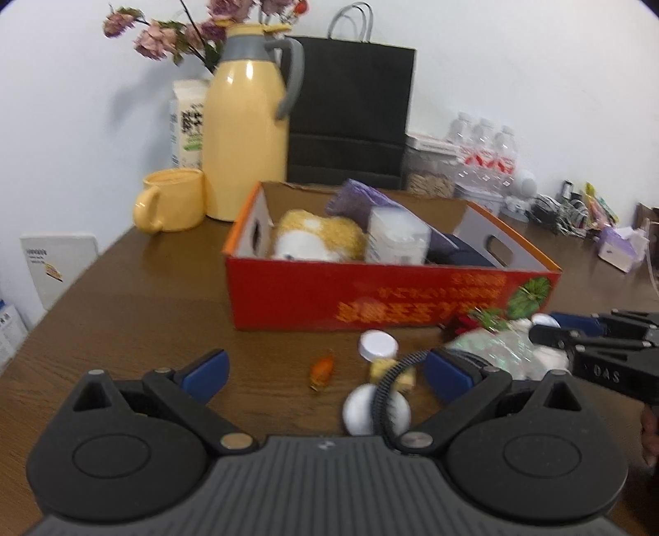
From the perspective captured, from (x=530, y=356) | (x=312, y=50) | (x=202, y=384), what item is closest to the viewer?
(x=202, y=384)

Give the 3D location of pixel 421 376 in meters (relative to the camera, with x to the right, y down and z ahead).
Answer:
(0.075, 0.081, 0.229)

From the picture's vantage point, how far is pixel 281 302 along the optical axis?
0.242m

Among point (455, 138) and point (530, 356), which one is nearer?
point (530, 356)

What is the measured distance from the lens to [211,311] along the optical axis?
277 mm

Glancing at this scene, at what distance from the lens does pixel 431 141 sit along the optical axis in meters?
0.515

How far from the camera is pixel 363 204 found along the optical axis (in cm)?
31.8

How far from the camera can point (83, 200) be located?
66.9 cm

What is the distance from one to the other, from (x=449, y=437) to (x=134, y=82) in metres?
0.856

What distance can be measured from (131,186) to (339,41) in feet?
2.017

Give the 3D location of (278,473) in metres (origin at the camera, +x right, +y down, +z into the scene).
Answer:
(-0.009, 0.038, 0.049)

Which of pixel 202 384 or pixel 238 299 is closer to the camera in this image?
pixel 202 384

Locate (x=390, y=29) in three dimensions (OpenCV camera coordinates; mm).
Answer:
(141, -547, 515)

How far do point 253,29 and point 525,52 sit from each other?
68.2cm

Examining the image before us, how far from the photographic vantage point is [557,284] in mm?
394

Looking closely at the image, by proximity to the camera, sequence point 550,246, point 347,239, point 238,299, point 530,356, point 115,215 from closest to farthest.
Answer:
point 530,356 → point 238,299 → point 347,239 → point 550,246 → point 115,215

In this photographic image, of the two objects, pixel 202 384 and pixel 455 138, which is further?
pixel 455 138

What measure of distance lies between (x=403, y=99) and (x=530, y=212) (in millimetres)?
488

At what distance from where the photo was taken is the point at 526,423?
5.7 centimetres

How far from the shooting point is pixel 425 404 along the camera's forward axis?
0.205 metres

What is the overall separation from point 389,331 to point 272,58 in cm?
41.5

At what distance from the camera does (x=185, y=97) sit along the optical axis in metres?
0.429

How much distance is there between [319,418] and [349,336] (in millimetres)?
88
